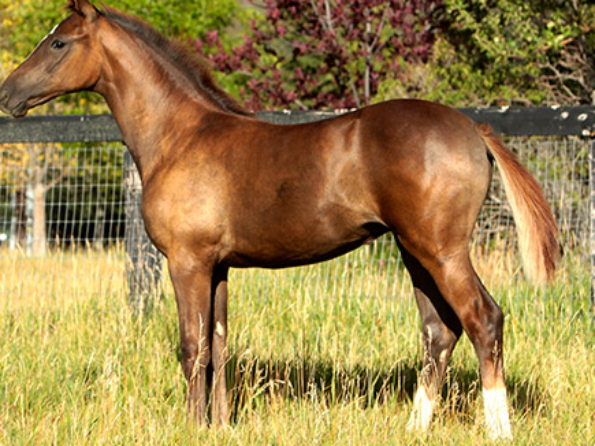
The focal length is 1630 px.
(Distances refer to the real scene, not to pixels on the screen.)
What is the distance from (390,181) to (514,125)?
16.2 ft

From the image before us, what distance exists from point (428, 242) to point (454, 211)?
0.19 meters

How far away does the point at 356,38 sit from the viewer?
22.7 meters

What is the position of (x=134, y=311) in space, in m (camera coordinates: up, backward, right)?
(-0.68, -12.49, -1.25)

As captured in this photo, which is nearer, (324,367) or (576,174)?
(324,367)

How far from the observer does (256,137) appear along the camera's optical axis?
840 centimetres

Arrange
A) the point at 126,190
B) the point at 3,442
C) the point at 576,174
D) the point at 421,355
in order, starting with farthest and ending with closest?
1. the point at 576,174
2. the point at 126,190
3. the point at 421,355
4. the point at 3,442

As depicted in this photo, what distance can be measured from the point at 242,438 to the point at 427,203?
138cm

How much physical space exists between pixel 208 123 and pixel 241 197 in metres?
0.89

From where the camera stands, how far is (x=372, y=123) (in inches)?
301

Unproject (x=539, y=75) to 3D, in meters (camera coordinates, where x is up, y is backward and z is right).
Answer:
(2.04, -22.66, 3.37)

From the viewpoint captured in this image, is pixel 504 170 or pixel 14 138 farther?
pixel 14 138

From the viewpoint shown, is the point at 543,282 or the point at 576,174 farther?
the point at 576,174

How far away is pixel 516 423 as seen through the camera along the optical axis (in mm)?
7959

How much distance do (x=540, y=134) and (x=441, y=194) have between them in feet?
16.5

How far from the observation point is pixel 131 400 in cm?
758

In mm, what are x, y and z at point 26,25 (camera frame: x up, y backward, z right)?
(4373, -35910, -5992)

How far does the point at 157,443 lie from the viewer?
695 centimetres

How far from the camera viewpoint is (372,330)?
37.9 feet

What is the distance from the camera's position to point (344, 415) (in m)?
7.88

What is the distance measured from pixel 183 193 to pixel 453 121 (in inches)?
59.6

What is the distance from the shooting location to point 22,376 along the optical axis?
9.20 m

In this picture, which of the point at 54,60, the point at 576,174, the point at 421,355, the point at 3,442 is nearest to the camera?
the point at 3,442
